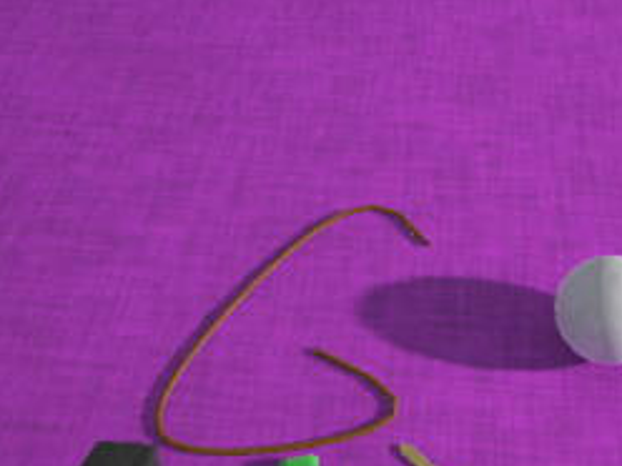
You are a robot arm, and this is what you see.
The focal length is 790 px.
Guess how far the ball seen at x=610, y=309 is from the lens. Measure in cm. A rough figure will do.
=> 36 cm
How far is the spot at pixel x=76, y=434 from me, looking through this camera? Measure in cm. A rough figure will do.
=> 40 cm
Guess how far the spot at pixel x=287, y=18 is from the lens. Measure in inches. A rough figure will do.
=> 23 in
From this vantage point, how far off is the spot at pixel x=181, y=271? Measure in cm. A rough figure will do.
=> 46 cm
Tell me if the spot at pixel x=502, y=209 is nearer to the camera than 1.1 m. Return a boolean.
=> true
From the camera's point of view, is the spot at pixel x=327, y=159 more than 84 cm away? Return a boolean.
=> false
